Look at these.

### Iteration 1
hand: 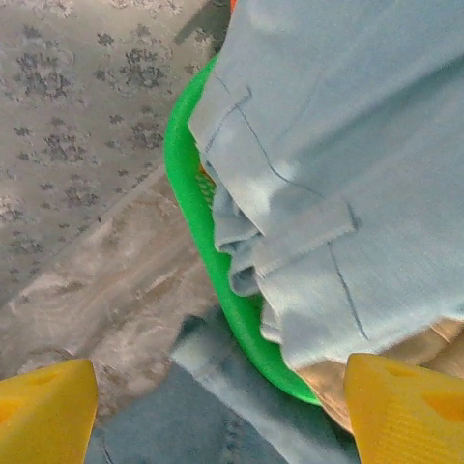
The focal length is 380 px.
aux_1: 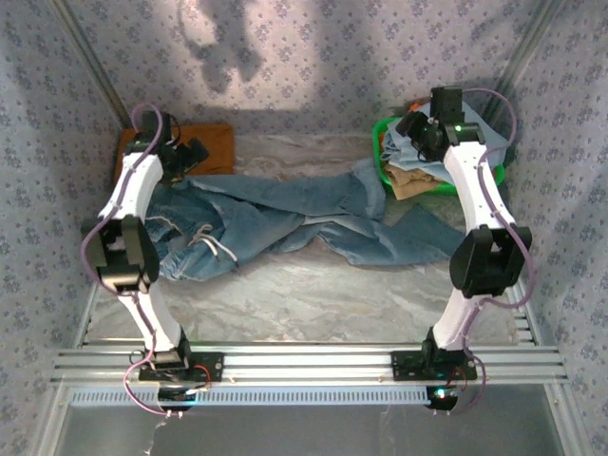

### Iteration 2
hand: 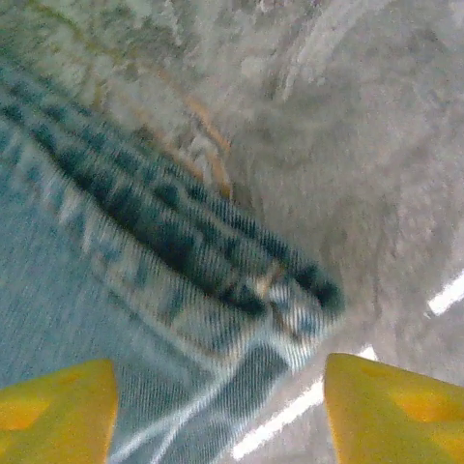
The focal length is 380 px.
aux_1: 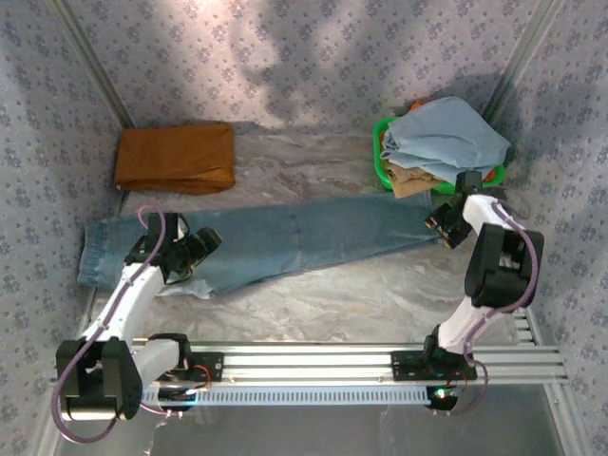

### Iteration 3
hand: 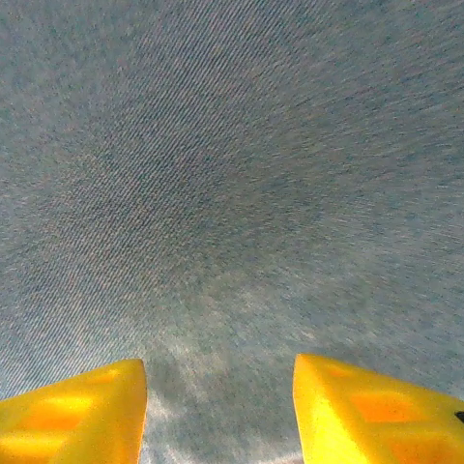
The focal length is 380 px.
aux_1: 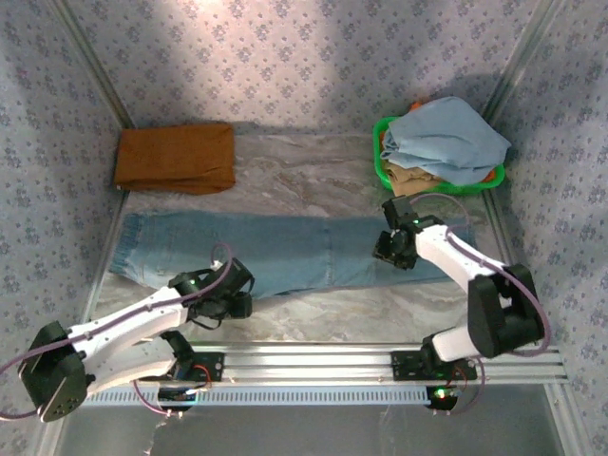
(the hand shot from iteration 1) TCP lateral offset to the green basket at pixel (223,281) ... Right 0.5 centimeters
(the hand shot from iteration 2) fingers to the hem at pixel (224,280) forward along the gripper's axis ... 1.6 centimeters
